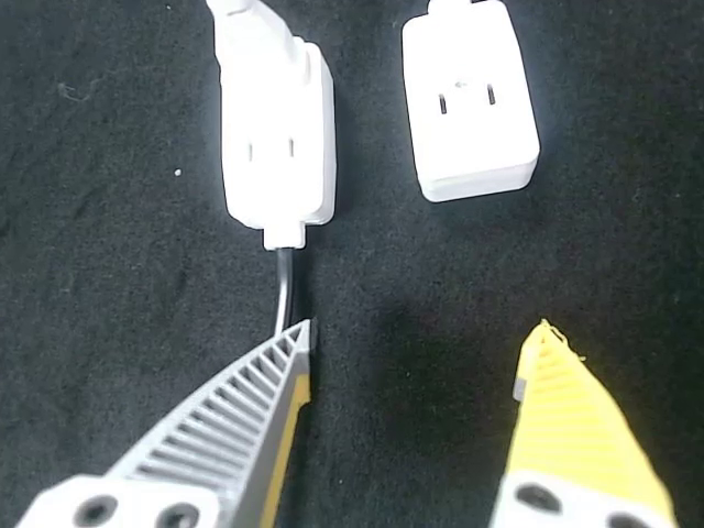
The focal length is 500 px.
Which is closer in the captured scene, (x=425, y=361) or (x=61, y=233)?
(x=425, y=361)

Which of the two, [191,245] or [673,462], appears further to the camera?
[191,245]

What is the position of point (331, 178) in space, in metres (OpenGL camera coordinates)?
(-0.002, 0.022, -0.141)

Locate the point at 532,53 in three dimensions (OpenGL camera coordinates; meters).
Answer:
(0.056, 0.059, -0.146)

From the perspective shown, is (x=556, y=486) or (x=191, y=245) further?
(x=191, y=245)

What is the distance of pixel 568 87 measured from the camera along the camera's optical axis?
0.143 meters

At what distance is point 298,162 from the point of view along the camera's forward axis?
0.439 ft

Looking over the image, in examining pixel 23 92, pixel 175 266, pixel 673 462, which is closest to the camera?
pixel 673 462

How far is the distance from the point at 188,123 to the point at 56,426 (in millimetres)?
104

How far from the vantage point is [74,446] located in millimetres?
155

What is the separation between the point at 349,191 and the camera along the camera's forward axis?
150 mm

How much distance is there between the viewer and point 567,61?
5.66 inches

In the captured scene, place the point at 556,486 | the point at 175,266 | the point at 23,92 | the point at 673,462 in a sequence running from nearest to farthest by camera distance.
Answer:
the point at 556,486 → the point at 673,462 → the point at 175,266 → the point at 23,92

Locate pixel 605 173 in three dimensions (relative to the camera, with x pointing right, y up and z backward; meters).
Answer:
(0.072, 0.023, -0.137)

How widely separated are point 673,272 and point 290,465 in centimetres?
11.5

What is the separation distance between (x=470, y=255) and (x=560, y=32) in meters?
0.070

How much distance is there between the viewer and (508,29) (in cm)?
13.0

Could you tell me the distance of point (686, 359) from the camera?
12.7cm

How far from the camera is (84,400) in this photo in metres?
0.156

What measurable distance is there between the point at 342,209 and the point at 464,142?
42 mm

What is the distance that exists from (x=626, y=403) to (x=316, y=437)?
0.269 feet

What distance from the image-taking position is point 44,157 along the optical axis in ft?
0.566

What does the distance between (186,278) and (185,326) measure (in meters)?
0.015
